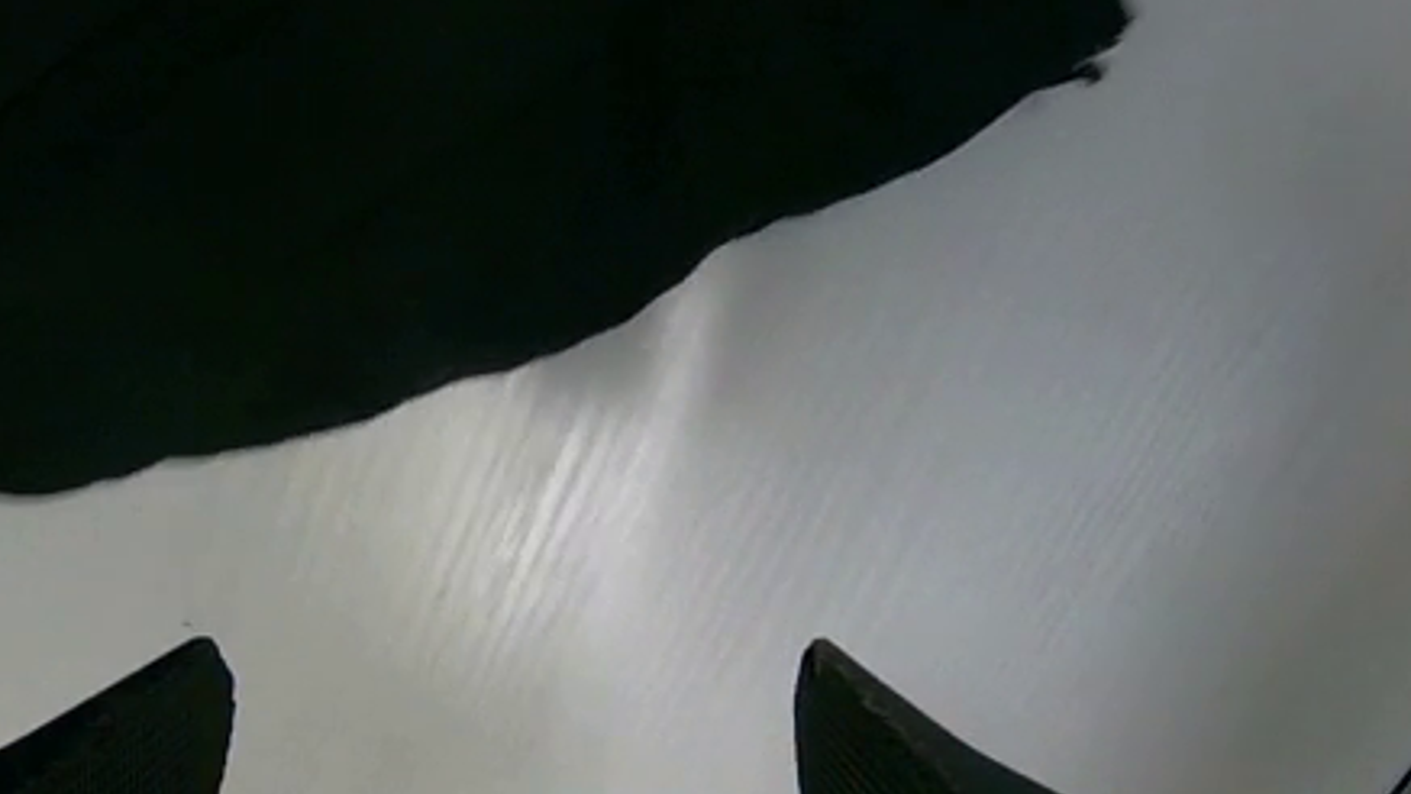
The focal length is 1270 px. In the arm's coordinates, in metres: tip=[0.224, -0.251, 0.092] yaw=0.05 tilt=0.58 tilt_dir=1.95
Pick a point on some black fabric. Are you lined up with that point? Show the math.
Black fabric: pixel (33, 108)
Where the gripper would land: (617, 466)
Error right in the picture ≈ -0.100 m
Error up in the picture ≈ 0.060 m
Picture right, in the arm's axes = (cos(yaw), sin(yaw)) = (cos(0.05), sin(0.05)) = (0.999, 0.050)
Picture up, in the arm's axes = (-sin(yaw), cos(yaw)) = (-0.050, 0.999)
Move = error right · picture right + error up · picture up = -0.100 · (0.999, 0.050) + 0.060 · (-0.050, 0.999) = (-0.103, 0.055) m
New position = tip + move = (0.224, -0.251) + (-0.103, 0.055) = (0.121, -0.196) m
Distance to move = √((-0.103)² + 0.055²) = 0.117 m
Lined up (within 0.02 m)? 0.117 ≥ 0.02, so no
